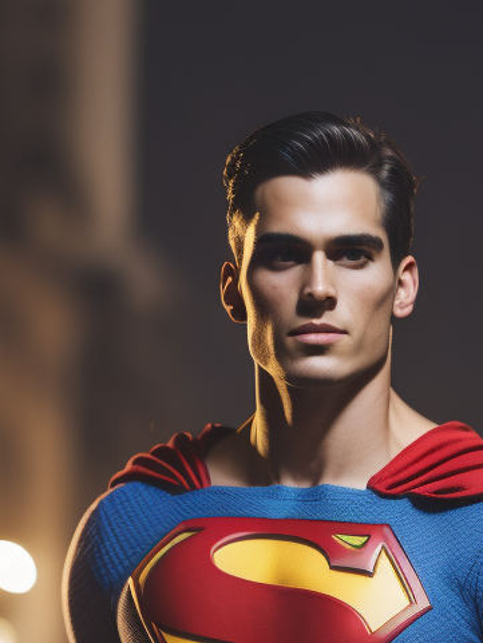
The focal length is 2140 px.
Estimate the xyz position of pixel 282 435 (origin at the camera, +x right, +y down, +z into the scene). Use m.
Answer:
(0.06, 0.16, 3.01)

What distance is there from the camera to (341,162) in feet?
9.75

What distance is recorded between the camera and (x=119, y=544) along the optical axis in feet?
9.93

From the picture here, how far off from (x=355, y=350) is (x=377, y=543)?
0.94 ft

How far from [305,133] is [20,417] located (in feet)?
251

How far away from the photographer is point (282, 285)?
2.95 meters

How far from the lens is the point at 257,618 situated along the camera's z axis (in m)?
2.77

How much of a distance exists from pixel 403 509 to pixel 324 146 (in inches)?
20.3

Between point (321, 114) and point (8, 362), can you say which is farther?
point (8, 362)

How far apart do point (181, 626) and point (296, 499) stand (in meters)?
0.25

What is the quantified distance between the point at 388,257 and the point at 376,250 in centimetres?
4

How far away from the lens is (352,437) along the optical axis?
296 centimetres

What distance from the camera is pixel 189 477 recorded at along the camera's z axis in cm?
306

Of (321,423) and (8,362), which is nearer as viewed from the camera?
(321,423)

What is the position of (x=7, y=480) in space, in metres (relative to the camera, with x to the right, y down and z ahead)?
(-8.37, 5.70, 76.84)

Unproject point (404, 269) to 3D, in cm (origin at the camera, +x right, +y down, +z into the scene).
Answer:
(23, -7, 305)

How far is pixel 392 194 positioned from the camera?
3010 millimetres

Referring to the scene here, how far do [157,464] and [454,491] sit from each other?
48 centimetres

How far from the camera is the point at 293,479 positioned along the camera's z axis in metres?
3.01

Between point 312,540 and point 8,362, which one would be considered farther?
point 8,362

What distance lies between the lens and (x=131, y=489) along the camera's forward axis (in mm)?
3074
